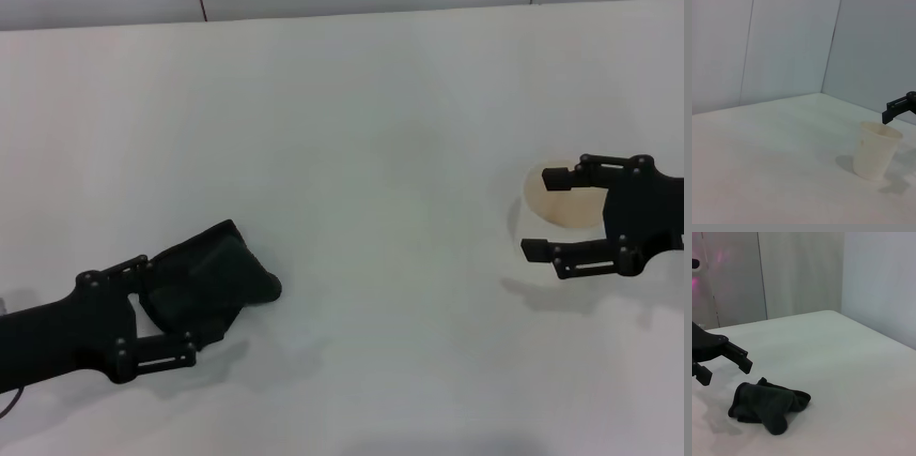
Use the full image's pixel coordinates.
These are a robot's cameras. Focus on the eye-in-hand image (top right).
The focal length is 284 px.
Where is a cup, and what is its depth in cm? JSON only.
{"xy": [875, 150], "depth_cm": 43.7}
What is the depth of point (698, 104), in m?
0.561
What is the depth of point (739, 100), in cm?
65.3
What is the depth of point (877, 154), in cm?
44.0
